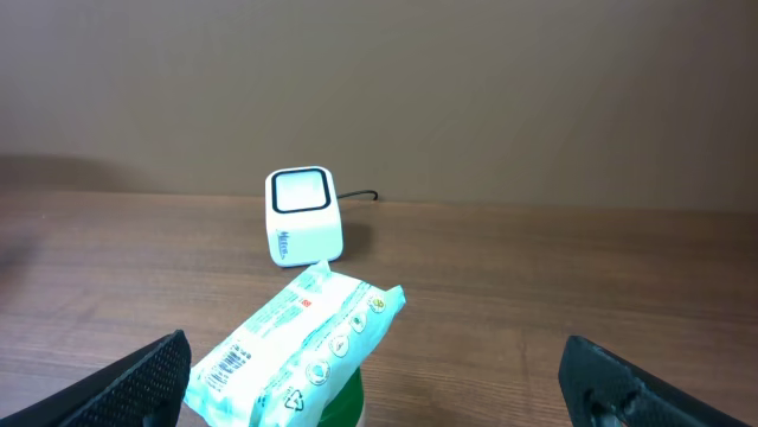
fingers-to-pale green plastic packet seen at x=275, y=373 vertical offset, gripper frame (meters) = down 0.076
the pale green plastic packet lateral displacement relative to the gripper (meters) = left 0.049
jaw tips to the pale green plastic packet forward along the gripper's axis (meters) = 0.064
